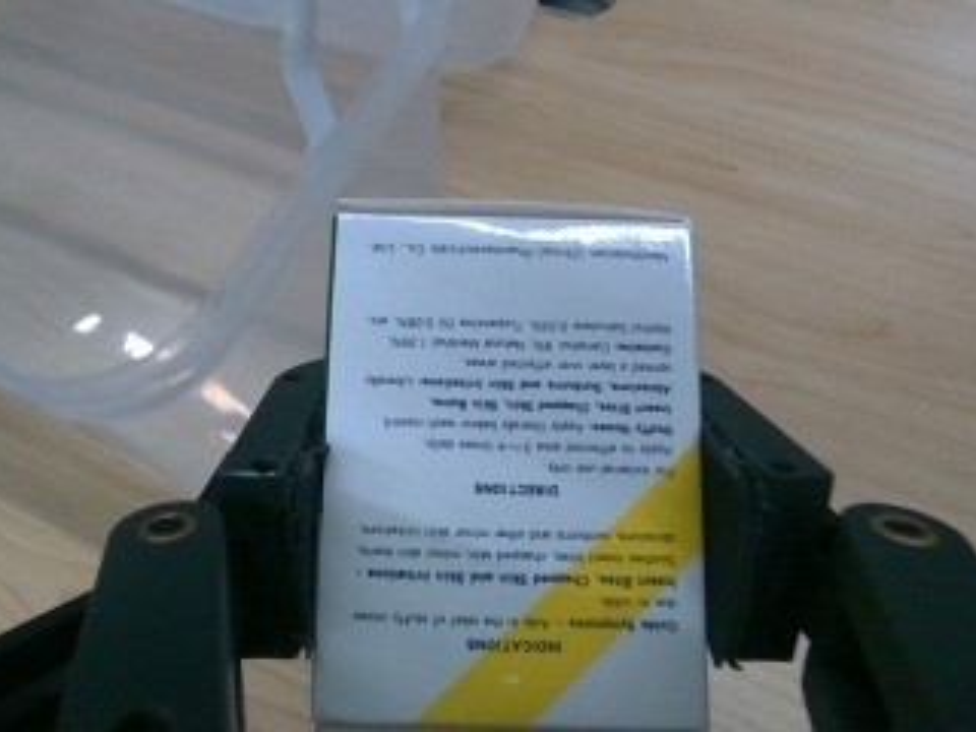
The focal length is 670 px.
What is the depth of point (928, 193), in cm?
28.6
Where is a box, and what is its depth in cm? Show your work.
Pixel: (510, 593)
Endpoints: (327, 465), (696, 465)
Span in the image = 696 - 327 = 369 px
True span ≈ 4.6 cm
Distance = focal length · true span / span in the image = 670 · 4.6 / 369 = 8.4 cm
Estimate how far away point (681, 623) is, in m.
0.078
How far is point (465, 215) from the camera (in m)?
0.090
